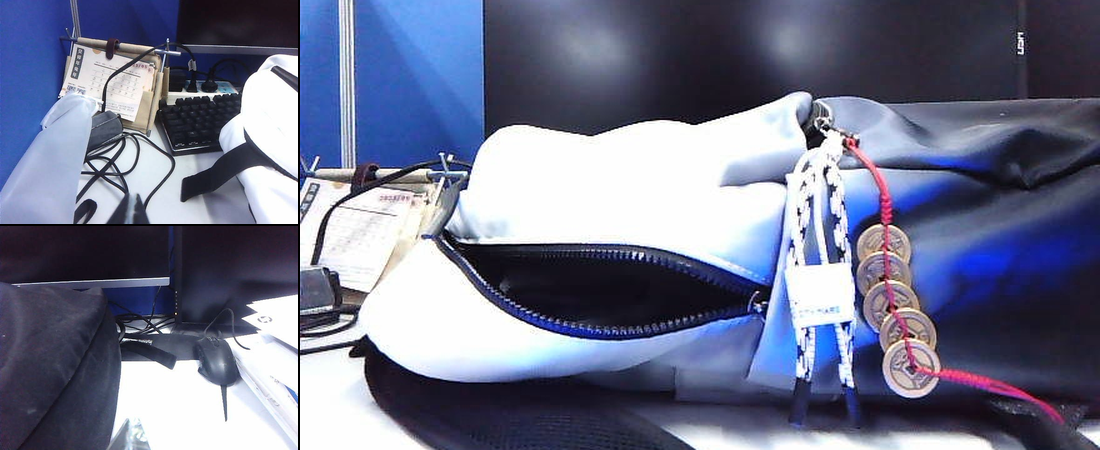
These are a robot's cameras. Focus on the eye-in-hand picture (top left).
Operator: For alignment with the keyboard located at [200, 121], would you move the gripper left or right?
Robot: right
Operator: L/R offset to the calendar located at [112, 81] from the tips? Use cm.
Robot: 7.2 cm to the left
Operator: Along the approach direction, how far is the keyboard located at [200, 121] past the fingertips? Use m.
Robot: 0.262 m
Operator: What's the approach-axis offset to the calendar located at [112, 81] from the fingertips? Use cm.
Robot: 31.5 cm
